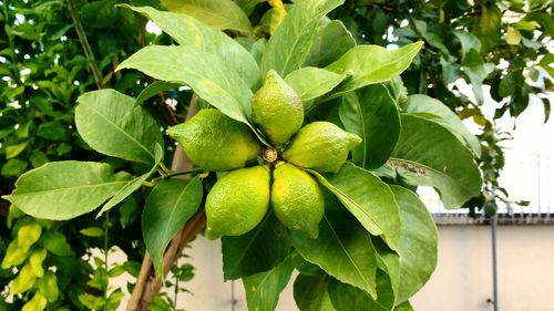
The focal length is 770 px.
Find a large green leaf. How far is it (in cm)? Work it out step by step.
Position in the image: (196, 75)
Opposite edges: (139, 51), (249, 100)
Size in pixels = √((249 - 139)² + (100 - 51)²) = 120 px
Physical size ≈ 8.8 cm
Distance = focal length × physical size / size in pixels = 770 × 8.8 / 120 = 56.5 cm
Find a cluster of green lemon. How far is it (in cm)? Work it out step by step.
Position in the image: (276, 158)
Opposite edges: (196, 165), (360, 141)
Size in pixels = √((360 - 196)² + (165 - 141)²) = 166 px
Physical size ≈ 12.7 cm
Distance = focal length × physical size / size in pixels = 770 × 12.7 / 166 = 58.9 cm
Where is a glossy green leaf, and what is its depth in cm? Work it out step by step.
Position in the image: (205, 41)
Opposite edges: (130, 7), (260, 74)
Size in pixels = √((260 - 130)² + (74 - 7)²) = 146 px
Physical size ≈ 12.4 cm
Distance = focal length × physical size / size in pixels = 770 × 12.4 / 146 = 65.4 cm
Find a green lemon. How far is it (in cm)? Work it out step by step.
Position in the image: (216, 141)
Opposite edges: (167, 128), (258, 152)
Size in pixels = √((258 - 167)² + (152 - 128)²) = 94 px
Physical size ≈ 7.2 cm
Distance = focal length × physical size / size in pixels = 770 × 7.2 / 94 = 59.0 cm
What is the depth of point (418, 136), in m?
0.698
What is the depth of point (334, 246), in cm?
61.6
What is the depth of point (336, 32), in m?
0.701
